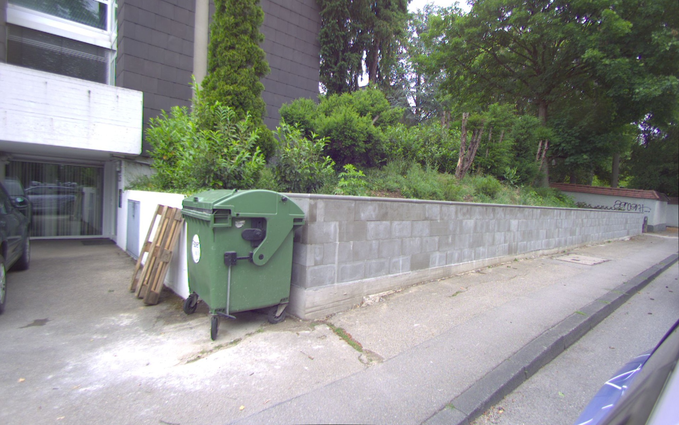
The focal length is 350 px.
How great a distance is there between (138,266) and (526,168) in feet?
44.7

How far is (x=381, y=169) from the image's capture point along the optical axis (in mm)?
9397

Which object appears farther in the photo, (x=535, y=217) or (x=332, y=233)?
(x=535, y=217)

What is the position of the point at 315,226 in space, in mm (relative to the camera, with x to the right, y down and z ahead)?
(-229, 198, 4080)

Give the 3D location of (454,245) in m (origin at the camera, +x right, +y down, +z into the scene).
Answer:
(2.09, 0.63, 6.12)

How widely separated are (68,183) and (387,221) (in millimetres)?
8948

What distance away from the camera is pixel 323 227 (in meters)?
4.18

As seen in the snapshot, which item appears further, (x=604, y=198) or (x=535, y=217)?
(x=604, y=198)

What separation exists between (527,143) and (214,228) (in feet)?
45.9

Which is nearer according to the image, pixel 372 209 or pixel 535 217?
pixel 372 209

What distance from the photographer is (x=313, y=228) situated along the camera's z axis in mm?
4070

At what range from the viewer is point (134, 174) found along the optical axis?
809 centimetres

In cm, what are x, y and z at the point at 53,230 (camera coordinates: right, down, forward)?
(-732, 54, 913)

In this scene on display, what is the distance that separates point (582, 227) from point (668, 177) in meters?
14.5

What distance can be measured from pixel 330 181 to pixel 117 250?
4905 millimetres

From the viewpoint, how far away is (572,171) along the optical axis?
22.6 metres

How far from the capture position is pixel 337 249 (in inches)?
171

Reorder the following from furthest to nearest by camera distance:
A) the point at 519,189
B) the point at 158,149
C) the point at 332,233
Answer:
1. the point at 519,189
2. the point at 158,149
3. the point at 332,233

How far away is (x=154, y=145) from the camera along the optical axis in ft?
23.9

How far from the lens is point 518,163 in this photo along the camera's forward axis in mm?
13745

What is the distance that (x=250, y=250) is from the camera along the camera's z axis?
3569 mm

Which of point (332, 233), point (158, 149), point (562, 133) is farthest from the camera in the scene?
point (562, 133)

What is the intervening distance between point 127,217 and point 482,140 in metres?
11.9
